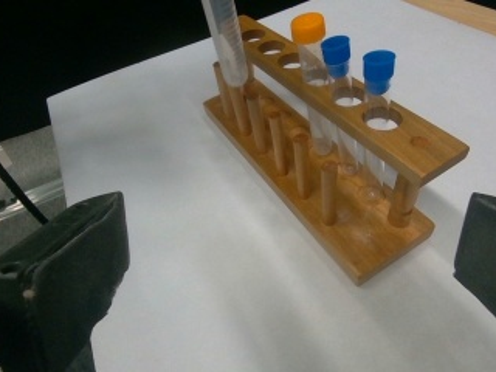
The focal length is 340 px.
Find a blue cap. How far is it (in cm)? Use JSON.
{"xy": [335, 47], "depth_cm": 18.9}
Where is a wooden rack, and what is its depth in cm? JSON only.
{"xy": [368, 231], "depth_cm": 22.9}
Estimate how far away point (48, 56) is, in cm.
95.5
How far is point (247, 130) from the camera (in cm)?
30.6
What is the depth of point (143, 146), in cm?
34.8
